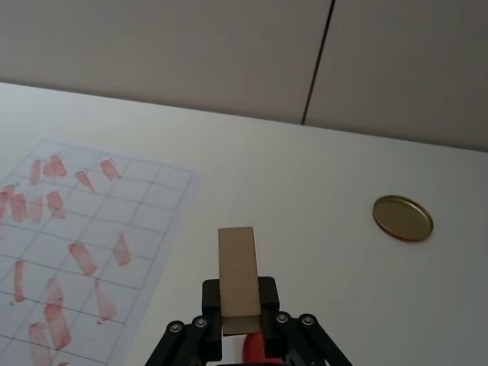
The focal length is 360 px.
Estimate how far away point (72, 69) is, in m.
0.494
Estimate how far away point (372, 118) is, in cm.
48.5
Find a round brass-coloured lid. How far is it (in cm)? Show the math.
Pixel: (401, 219)
Opposite edges: (374, 204), (430, 232)
Size in the image = √((430 - 374)² + (232 - 204)²) = 63 px
True size ≈ 6.4 cm
Depth = focal length × true size / size in the image = 360 × 6.4 / 63 = 36.6 cm
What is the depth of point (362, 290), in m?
0.333
